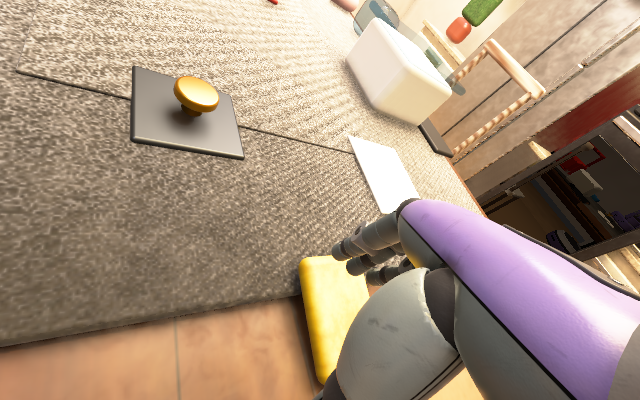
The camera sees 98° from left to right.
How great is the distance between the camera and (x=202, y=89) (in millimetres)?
373

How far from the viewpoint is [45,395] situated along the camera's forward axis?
196 mm

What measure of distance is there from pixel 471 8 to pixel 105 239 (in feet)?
11.086

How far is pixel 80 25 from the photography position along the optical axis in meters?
0.371

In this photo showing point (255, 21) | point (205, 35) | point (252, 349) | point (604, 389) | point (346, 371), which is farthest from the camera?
point (255, 21)

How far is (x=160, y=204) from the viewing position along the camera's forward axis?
0.988ft

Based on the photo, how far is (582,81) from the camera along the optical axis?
1793mm

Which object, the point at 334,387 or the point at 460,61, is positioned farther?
the point at 460,61

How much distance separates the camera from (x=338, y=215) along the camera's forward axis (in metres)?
0.462

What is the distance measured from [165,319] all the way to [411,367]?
0.261 m

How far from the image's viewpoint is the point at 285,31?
2.522 feet

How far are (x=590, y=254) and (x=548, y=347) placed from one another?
2.357 m

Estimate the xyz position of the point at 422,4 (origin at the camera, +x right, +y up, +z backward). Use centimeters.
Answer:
(130.5, 248.9, -356.3)

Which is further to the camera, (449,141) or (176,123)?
(449,141)

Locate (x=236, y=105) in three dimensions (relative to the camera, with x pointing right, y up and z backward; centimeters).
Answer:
(-13.9, 15.7, -46.4)

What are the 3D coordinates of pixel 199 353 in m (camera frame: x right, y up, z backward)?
(-0.112, -0.143, -0.261)

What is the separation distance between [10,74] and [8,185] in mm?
139

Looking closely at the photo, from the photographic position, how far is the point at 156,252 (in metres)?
0.272

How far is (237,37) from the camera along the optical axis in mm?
596

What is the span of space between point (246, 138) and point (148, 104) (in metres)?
0.134

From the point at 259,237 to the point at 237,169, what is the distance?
4.21 inches

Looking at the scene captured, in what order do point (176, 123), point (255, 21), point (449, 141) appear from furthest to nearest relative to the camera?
point (449, 141) → point (255, 21) → point (176, 123)
